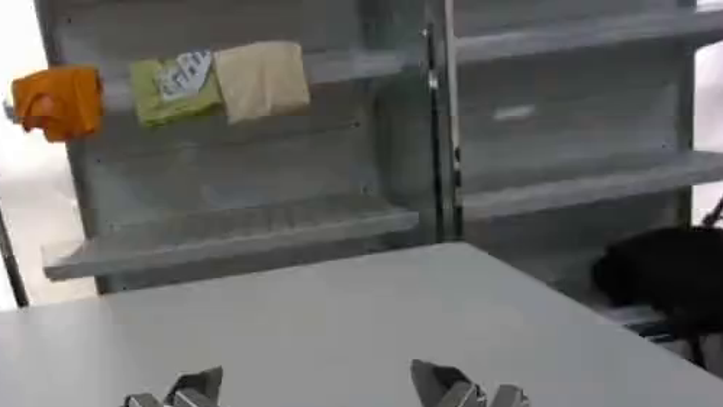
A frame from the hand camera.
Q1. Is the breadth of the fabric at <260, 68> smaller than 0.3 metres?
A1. Yes.

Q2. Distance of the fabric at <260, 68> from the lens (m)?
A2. 1.058 metres.

